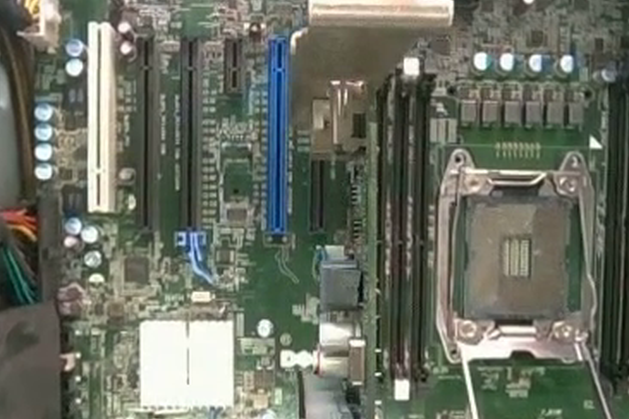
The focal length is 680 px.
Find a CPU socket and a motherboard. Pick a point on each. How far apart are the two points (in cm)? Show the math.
CPU socket: at (514, 227), depth: about 32.5 cm
Motherboard: at (507, 188), depth: about 32.4 cm
Offset in the image plane: about 1.9 cm
Depth offset = 32.5 - 32.4 = 0.1 cm
Distance = sqrt(offset in the image plane^2 + depth offset^2) = sqrt(1.9^2 + 0.1^2) = 1.9 cm
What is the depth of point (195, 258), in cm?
31.1
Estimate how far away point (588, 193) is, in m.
0.326
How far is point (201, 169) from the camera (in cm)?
32.2
